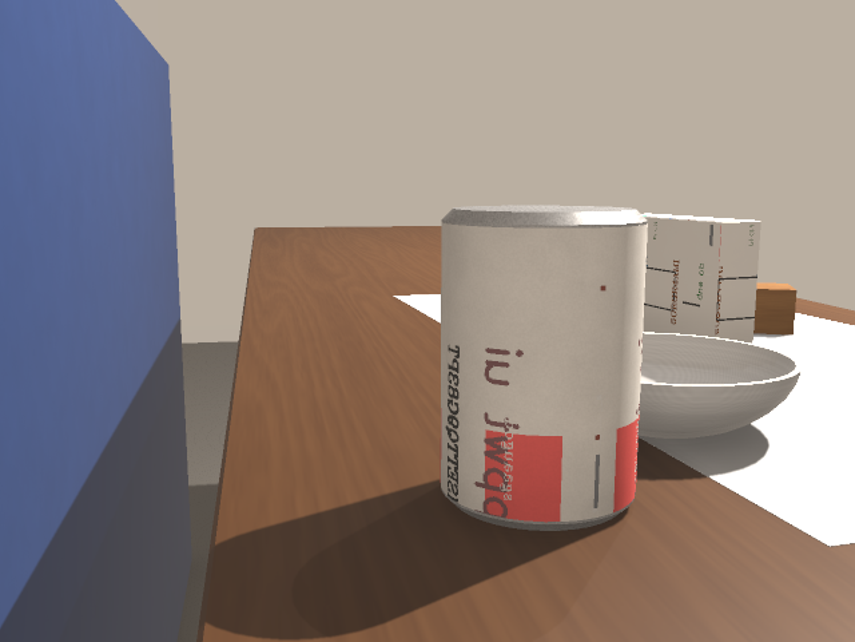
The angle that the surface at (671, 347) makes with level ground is 68°.
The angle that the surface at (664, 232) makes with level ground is 90°.
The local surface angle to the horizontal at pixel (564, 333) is 90°.
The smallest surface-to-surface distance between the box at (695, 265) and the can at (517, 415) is 26.4 cm.
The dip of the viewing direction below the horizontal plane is 10°.
